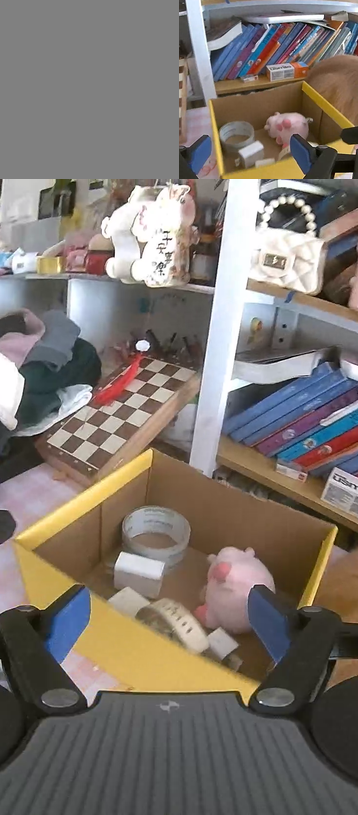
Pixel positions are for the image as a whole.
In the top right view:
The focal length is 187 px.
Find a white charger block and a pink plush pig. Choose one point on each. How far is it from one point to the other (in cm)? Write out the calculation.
White charger block: at (251, 153), depth ≈ 35.8 cm
Pink plush pig: at (287, 127), depth ≈ 37.6 cm
Offset across the image ≈ 9.0 cm
Depth offset = 37.6 − 35.8 = 1.8 cm
Total distance = √(offset across the image² + depth offset²) = √(9.0² + 1.8²) = 9.2 cm
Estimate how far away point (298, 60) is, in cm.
67.4
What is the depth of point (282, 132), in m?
0.391
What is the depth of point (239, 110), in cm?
43.4
